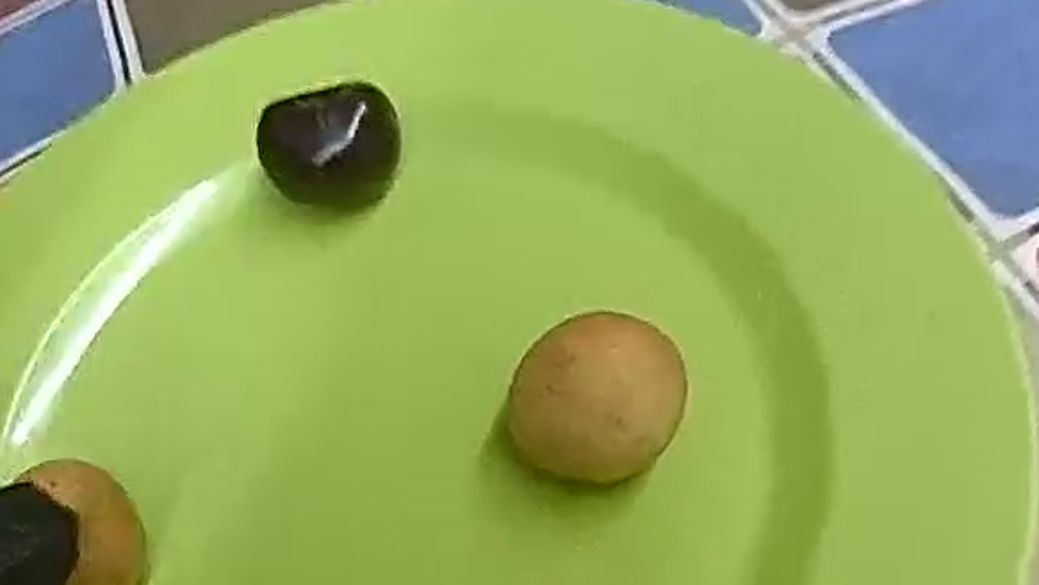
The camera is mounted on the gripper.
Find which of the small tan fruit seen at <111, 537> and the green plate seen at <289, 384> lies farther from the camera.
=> That would be the green plate.
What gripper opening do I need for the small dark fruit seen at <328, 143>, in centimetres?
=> 2.9 centimetres or so.
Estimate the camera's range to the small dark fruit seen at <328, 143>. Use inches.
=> That's 8.4 inches.
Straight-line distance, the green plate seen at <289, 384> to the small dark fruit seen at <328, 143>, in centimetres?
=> Around 4.8 centimetres.
